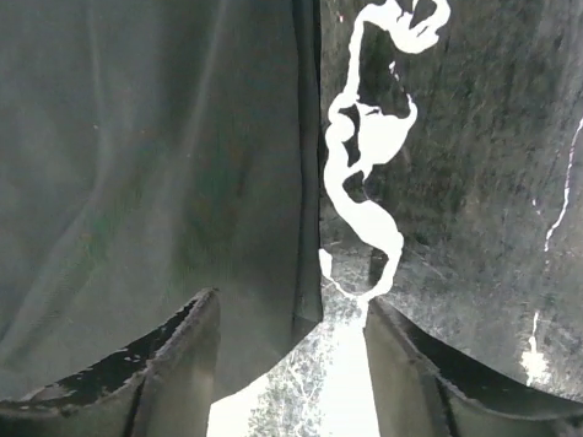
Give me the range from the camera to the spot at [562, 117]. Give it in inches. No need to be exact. approx. 5 in
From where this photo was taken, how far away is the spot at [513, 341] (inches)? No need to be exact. approx. 6 in
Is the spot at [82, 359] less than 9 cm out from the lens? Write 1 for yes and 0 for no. 0
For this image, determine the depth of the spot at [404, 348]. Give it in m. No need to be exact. approx. 0.10 m
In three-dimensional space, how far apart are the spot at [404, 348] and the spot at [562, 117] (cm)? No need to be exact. approx. 7 cm
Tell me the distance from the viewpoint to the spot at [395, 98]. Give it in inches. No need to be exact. approx. 5 in
